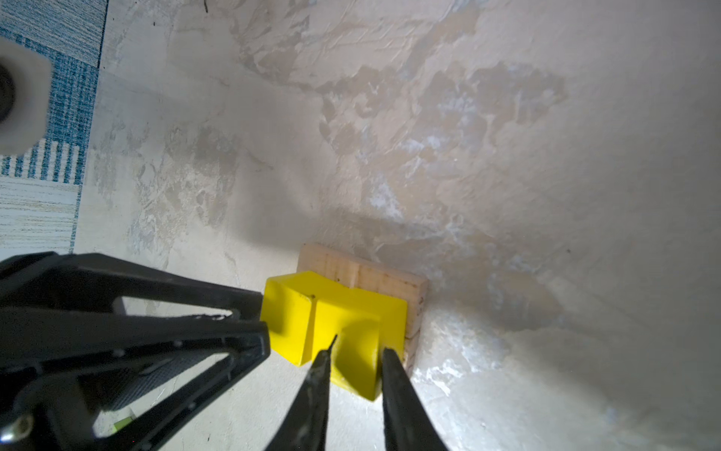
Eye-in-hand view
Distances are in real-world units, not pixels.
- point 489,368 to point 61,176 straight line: 71.6 cm
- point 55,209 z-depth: 47.3 cm
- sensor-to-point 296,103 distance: 18.2 cm
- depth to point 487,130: 11.8 cm
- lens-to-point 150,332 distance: 8.4 cm
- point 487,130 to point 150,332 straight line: 15.2 cm
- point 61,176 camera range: 46.9 cm
